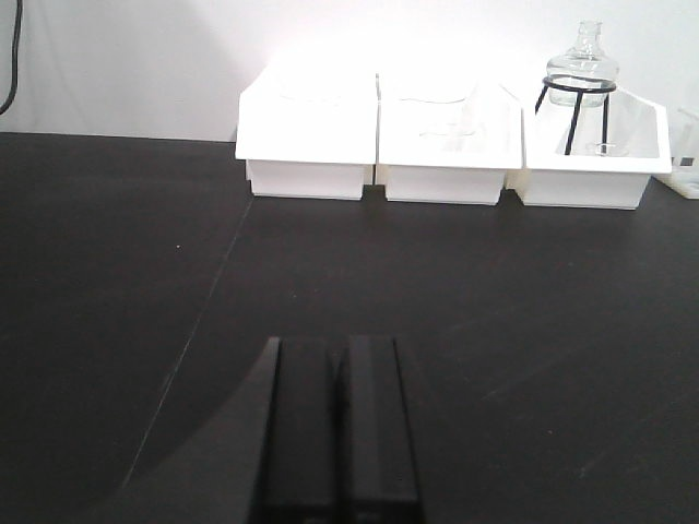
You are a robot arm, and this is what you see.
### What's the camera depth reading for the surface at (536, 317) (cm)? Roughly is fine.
approximately 43 centimetres

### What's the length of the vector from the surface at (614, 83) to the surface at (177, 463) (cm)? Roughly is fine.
approximately 67 centimetres

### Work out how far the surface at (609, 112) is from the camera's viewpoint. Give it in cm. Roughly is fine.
approximately 68 centimetres

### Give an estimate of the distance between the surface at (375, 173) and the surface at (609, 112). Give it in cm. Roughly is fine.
approximately 31 centimetres

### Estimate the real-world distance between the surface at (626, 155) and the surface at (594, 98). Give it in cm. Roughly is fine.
approximately 8 centimetres

